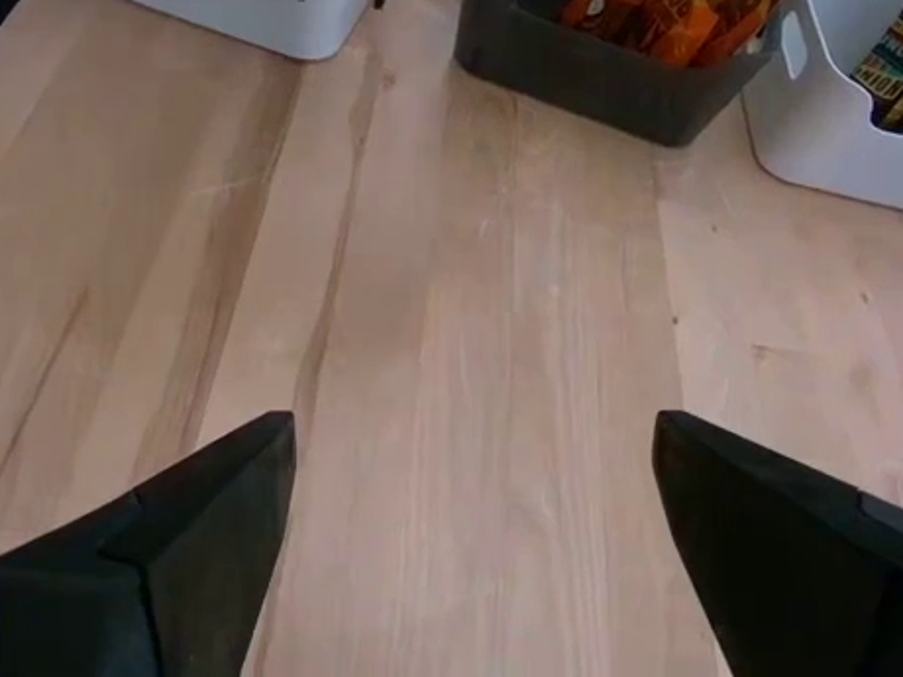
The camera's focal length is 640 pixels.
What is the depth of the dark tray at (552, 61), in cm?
40.6
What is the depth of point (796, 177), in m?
0.430
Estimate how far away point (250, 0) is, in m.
0.392
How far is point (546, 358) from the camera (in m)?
0.332
